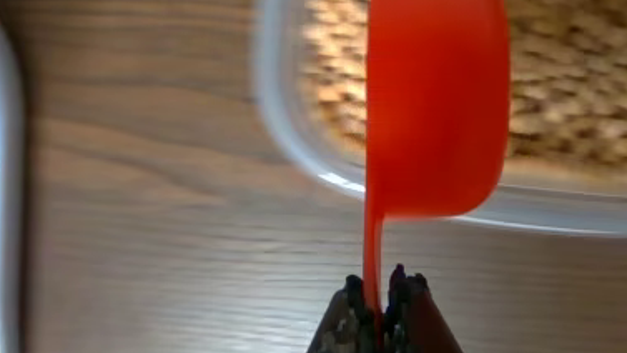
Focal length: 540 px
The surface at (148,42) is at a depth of 0.249 m.
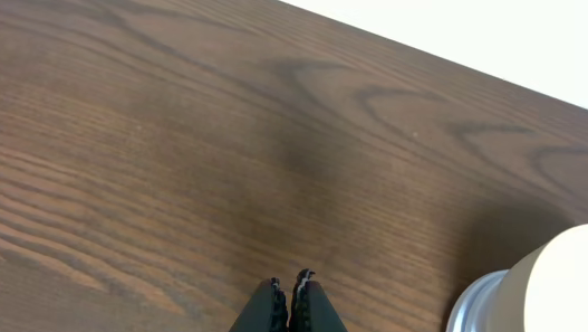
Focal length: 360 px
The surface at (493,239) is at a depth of 0.341 m.
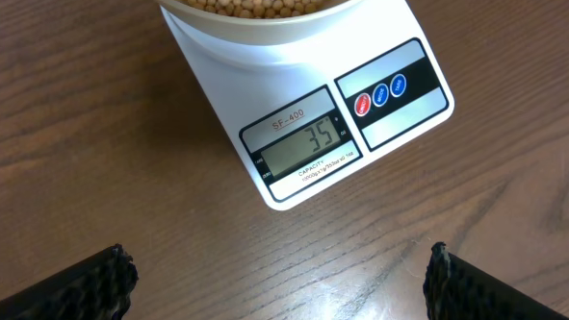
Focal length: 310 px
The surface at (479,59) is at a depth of 0.234 m.
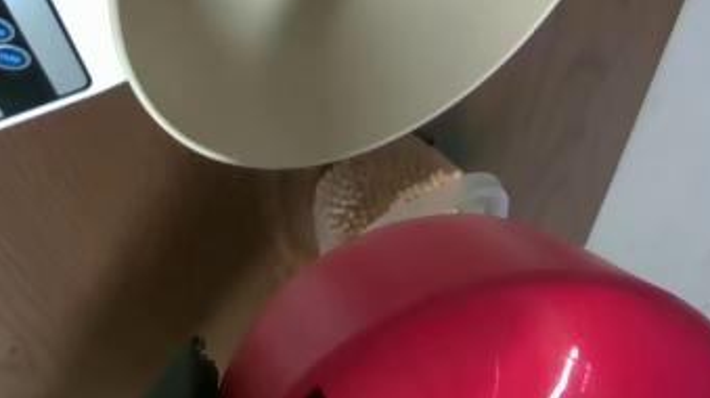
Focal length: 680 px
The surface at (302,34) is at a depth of 0.263 m.
